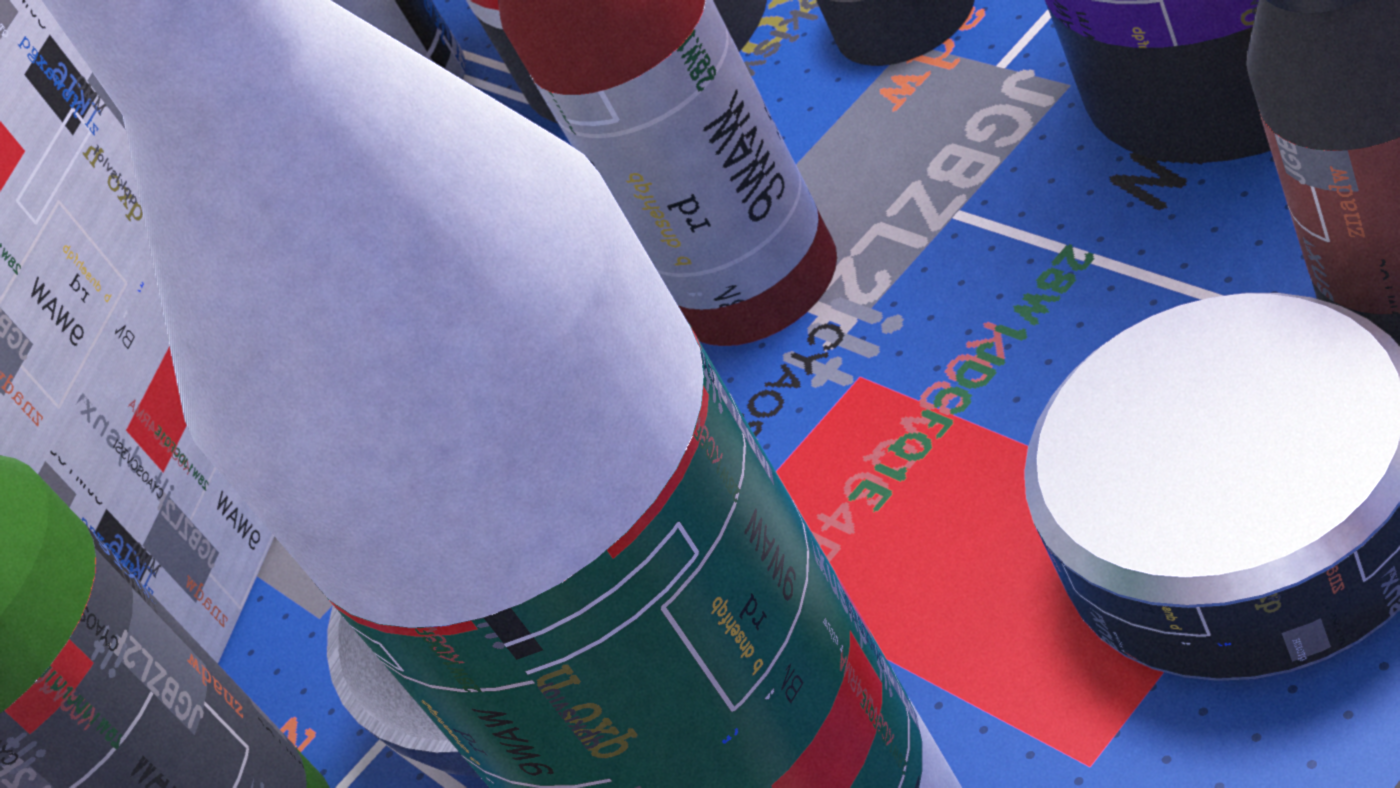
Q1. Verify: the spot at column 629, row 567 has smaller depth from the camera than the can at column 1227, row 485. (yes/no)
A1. Yes.

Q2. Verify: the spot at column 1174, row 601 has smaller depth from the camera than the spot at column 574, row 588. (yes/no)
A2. No.

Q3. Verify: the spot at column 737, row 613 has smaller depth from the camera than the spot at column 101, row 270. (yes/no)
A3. Yes.

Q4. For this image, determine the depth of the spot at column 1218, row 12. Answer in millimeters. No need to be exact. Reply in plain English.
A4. Relative to the camera, the spot at column 1218, row 12 sits at a depth of 527 millimeters.

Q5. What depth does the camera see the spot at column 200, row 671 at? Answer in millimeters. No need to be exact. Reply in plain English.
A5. Along the camera's viewing axis, the spot at column 200, row 671 is 494 millimeters out.

